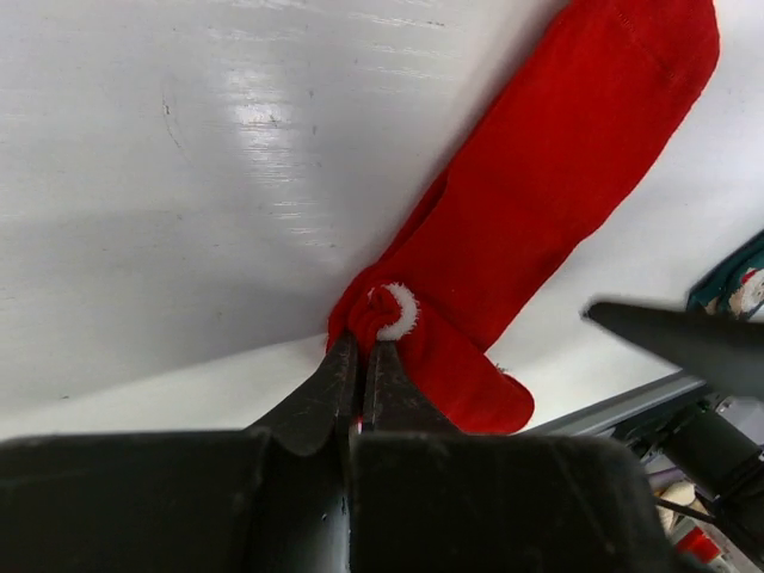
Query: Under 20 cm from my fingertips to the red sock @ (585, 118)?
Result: yes
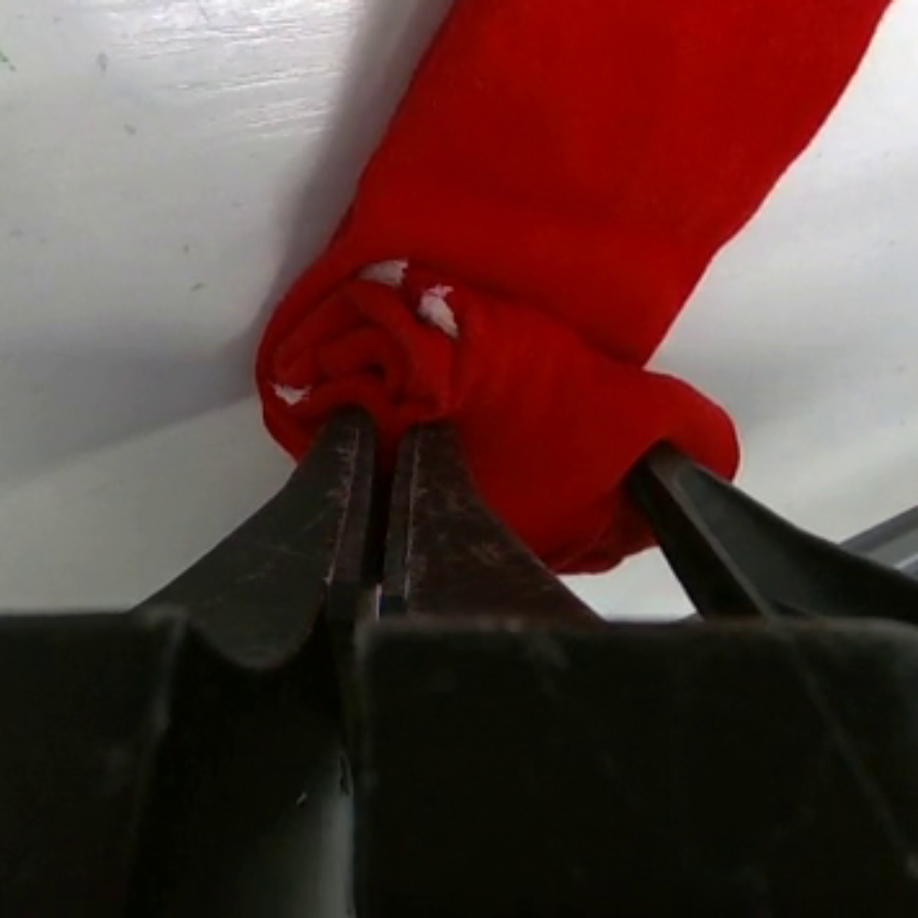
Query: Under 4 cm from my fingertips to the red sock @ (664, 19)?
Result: no
